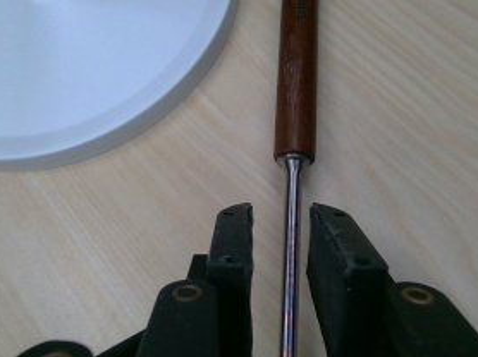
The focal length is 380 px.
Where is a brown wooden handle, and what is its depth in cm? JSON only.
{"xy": [296, 124], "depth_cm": 15.6}
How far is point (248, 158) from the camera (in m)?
0.172
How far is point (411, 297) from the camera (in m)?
0.069
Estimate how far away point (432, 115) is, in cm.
17.0
